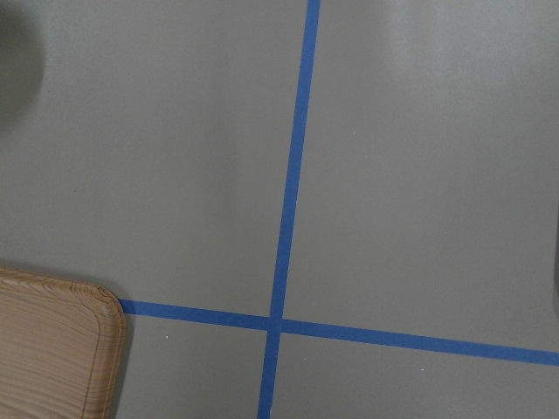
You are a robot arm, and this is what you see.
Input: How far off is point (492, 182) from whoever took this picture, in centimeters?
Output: 31.0
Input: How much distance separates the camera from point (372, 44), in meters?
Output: 0.319
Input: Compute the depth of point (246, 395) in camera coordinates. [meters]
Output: 0.296
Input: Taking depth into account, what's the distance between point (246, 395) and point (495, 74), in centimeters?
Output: 31.0
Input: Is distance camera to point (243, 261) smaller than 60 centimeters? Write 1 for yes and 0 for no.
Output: 1
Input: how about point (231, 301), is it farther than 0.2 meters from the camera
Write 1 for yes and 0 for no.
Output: 1
